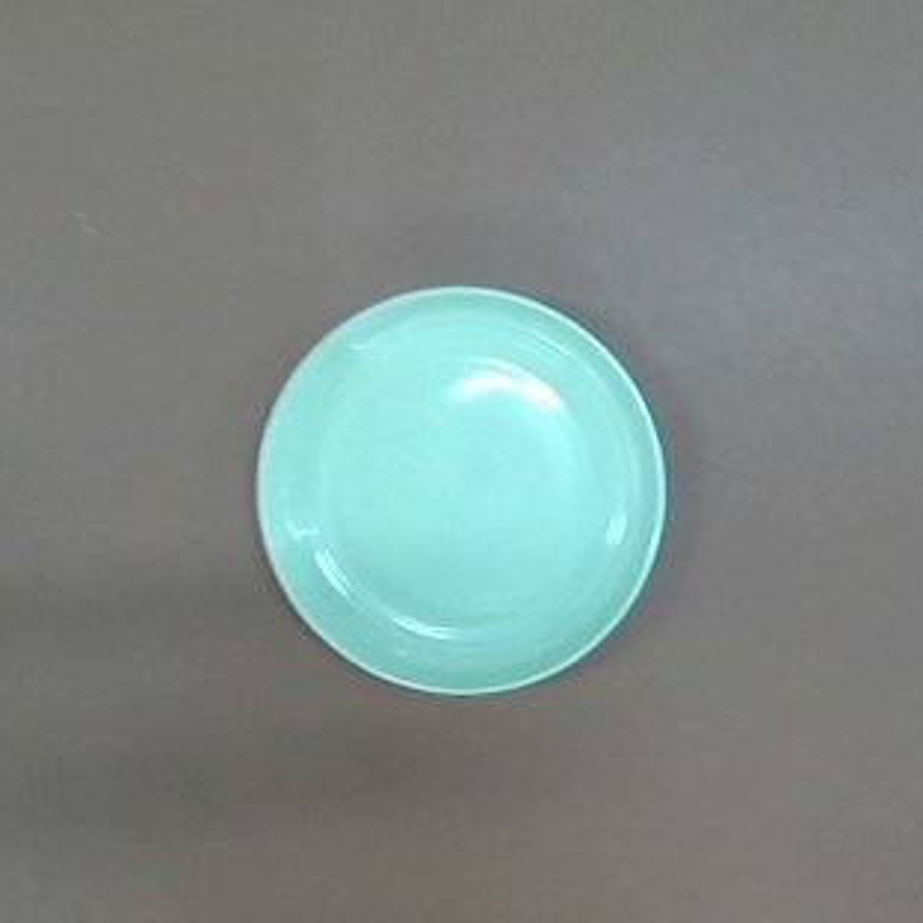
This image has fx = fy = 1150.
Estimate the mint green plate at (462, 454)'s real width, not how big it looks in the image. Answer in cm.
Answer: Roughly 19.8 centimeters.
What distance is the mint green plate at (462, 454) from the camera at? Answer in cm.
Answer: Roughly 57.6 centimeters.
